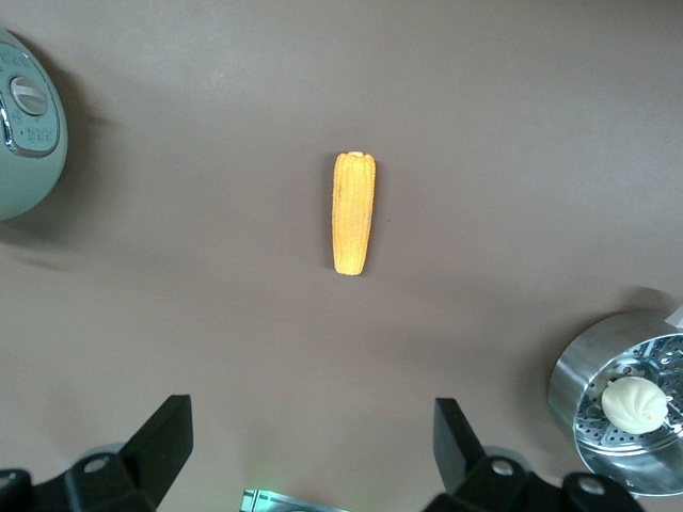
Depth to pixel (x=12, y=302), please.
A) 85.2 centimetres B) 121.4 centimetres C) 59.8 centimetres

C

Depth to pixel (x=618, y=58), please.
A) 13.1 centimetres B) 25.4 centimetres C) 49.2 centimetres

C

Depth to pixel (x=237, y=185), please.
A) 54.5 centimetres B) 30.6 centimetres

A

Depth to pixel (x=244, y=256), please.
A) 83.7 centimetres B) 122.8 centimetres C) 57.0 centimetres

C

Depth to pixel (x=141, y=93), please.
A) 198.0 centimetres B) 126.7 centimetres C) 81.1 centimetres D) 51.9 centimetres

D

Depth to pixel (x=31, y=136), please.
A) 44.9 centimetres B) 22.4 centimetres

A

